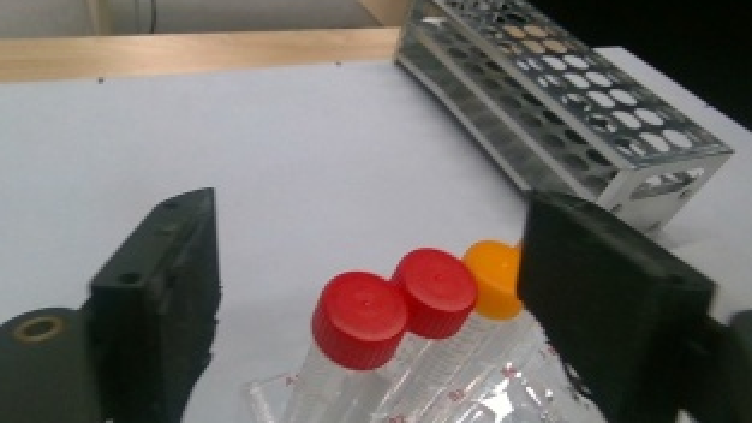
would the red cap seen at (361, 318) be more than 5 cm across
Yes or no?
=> No
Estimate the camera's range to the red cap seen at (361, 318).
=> 11.4 cm
